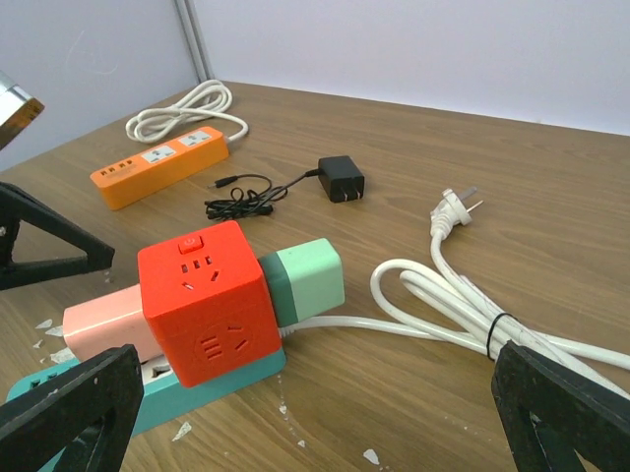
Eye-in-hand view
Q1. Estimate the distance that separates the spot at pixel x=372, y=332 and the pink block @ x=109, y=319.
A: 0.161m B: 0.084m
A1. A

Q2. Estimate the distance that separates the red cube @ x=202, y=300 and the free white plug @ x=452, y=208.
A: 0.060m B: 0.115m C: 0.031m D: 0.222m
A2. D

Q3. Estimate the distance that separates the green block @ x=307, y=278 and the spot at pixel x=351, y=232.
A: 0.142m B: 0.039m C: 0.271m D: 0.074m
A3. A

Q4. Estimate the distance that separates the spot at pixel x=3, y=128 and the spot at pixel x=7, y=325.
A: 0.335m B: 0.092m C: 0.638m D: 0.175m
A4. D

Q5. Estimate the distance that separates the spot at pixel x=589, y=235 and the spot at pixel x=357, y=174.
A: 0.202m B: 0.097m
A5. A

